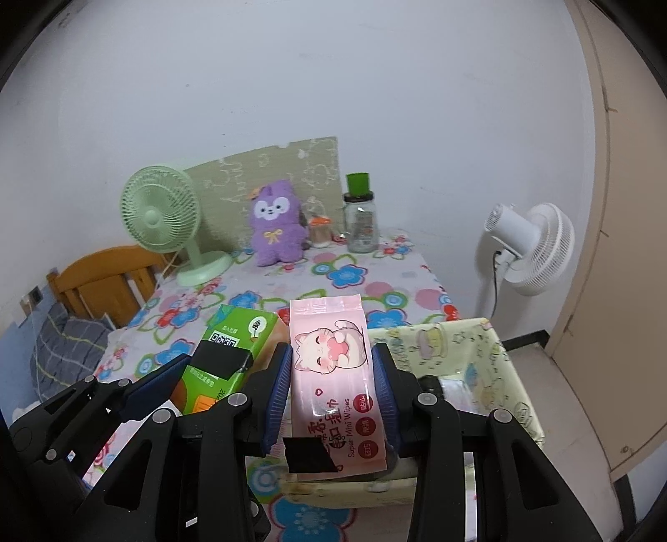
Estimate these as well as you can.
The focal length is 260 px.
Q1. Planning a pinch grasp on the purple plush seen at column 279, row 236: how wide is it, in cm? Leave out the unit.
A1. 12.3

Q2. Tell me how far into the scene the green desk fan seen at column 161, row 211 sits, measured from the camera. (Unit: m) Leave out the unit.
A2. 0.452

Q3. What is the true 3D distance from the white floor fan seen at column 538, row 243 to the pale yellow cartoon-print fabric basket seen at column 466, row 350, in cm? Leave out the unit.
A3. 53.1

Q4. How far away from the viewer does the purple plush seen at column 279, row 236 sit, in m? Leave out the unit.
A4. 0.598

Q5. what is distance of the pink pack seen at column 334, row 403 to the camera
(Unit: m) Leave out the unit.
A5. 0.104

